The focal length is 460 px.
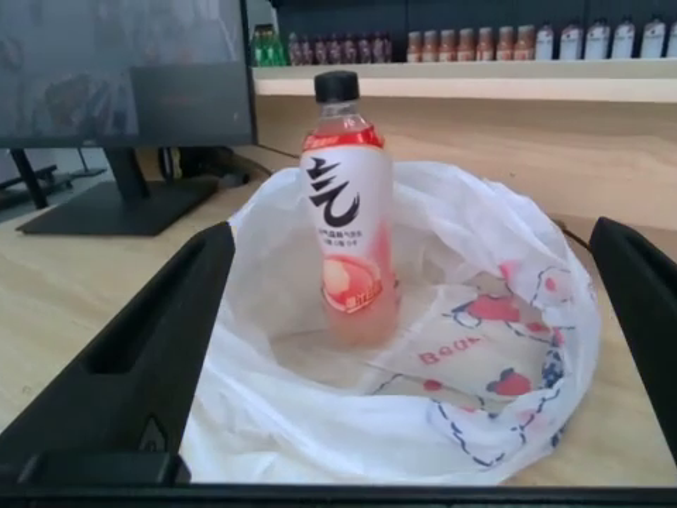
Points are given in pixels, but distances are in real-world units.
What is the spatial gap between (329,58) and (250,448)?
203.7 cm

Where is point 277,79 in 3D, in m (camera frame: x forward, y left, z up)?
(0.585, 0.076, 0.217)

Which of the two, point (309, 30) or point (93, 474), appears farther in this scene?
point (309, 30)

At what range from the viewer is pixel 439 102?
0.574 m

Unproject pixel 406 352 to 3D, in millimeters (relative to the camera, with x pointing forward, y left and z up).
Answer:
(372, -55, -80)

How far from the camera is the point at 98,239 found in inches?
26.56

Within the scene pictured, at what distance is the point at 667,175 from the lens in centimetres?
46.3

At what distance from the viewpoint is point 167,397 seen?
87mm

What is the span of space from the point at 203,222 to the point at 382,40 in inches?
62.07

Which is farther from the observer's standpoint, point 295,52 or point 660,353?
point 295,52

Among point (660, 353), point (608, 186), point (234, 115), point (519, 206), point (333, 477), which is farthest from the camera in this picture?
point (234, 115)

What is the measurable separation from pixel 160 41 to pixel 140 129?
11.6cm

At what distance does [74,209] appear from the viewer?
760mm

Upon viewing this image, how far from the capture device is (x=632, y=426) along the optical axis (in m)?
0.277

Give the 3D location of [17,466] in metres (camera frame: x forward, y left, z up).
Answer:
(0.064, 0.041, -0.028)

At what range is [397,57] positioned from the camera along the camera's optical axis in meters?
2.086

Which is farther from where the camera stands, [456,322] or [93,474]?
[456,322]

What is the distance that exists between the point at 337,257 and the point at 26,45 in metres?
0.587

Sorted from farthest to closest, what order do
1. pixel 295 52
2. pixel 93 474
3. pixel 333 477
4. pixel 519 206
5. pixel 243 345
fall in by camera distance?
pixel 295 52, pixel 519 206, pixel 243 345, pixel 333 477, pixel 93 474

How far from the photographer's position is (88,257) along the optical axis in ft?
2.056

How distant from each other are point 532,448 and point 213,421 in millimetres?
184

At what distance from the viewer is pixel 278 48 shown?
2049 millimetres

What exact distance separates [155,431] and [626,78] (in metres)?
0.433
